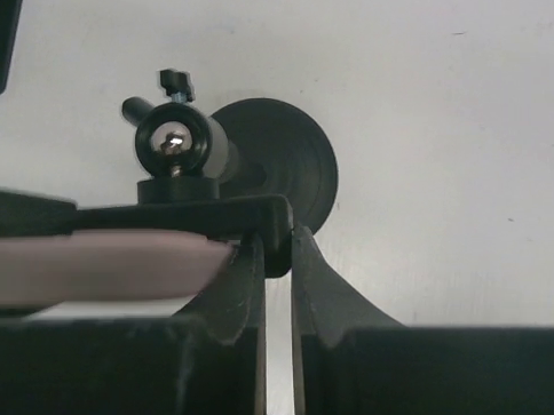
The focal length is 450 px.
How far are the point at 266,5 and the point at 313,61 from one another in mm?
65

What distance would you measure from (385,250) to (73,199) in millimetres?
249

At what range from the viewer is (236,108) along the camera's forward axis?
13.88 inches

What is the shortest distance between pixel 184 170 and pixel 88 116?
0.230m

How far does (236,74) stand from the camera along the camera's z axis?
37.0cm

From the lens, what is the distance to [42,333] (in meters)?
0.035

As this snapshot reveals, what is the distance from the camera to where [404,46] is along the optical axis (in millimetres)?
393

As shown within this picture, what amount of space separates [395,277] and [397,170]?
89mm

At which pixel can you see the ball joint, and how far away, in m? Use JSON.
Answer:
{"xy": [173, 141], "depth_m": 0.164}

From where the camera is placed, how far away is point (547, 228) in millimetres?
388

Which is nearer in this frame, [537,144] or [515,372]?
[515,372]

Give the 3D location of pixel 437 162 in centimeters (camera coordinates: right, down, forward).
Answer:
(13.9, -3.9, 38.3)

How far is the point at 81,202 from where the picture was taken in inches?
13.51

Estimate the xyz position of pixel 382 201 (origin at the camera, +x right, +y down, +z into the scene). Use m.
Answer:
(0.088, -0.005, 0.373)

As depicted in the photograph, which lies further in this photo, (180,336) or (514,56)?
(514,56)

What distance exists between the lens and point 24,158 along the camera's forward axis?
0.341 meters

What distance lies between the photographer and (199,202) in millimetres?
144

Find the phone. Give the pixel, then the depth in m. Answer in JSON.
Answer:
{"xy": [77, 266], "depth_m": 0.126}
